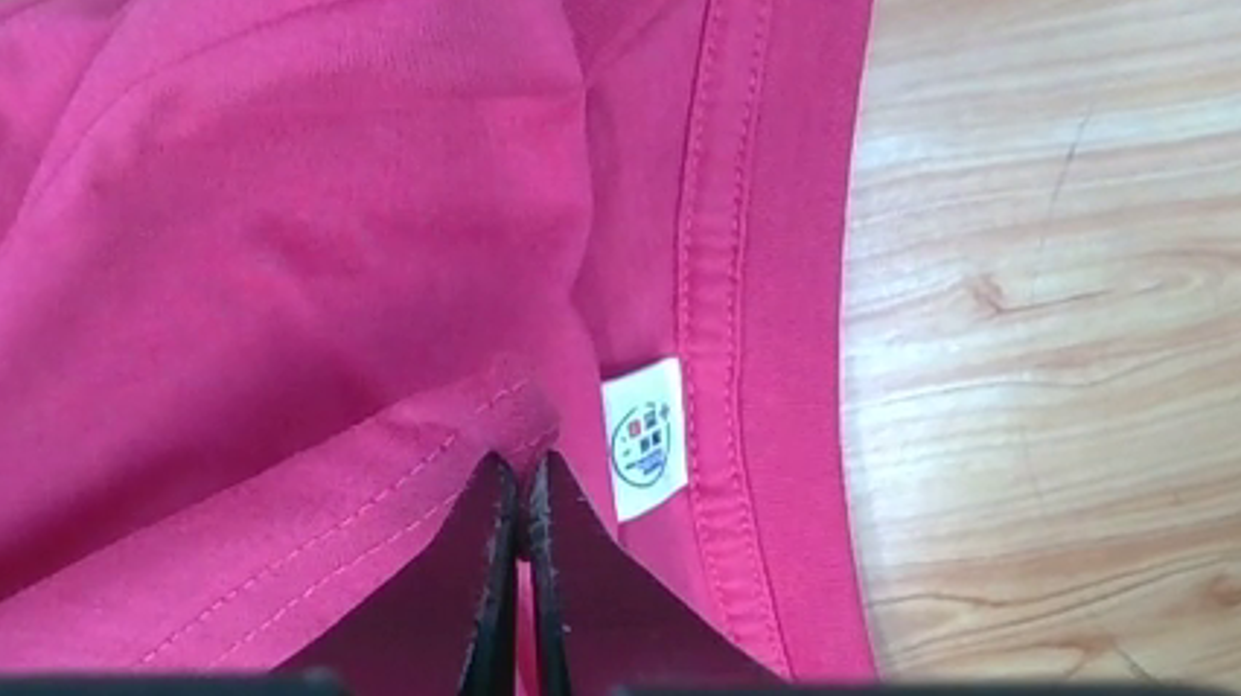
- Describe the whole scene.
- A bright pink garment with stitched edges lies on a surface with a light wood grain. A small white tag with a round printed design is attached near one seam. The dark, pointed jaws of a gripper reach in from the bottom, over the fabric.
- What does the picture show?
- It shows a gripper's dark jaws at a pink piece of clothing on a wood-grain surface.
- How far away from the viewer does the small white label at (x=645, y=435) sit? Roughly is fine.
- 21 cm.
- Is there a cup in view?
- No, there is no cup in view.
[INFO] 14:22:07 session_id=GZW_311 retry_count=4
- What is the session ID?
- GZW_311
